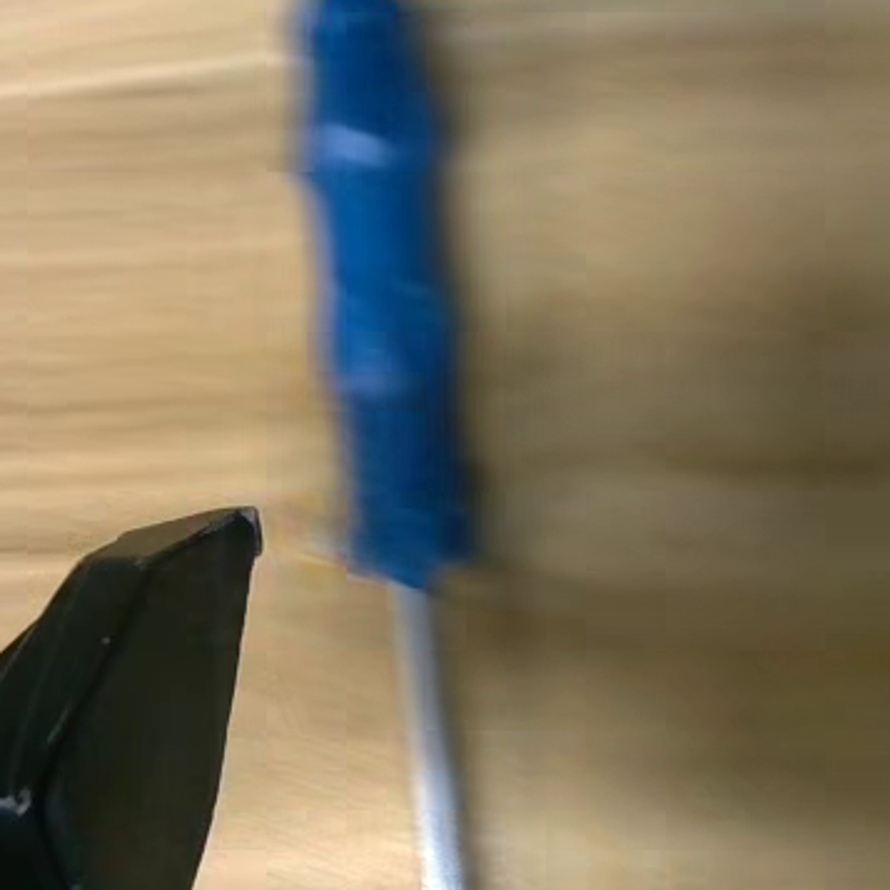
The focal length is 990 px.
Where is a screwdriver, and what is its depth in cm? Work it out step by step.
Position in the image: (370, 125)
Edges: (342, 452), (456, 443)
Apparent size = √((456 − 342)² + (452 − 443)²) = 114 px
Real size ≈ 1.6 cm
Distance from the camera = focal length × real size / apparent size = 990 × 1.6 / 114 = 13.9 cm
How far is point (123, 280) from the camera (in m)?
0.158
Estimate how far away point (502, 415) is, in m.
0.143
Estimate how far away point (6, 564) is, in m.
0.152
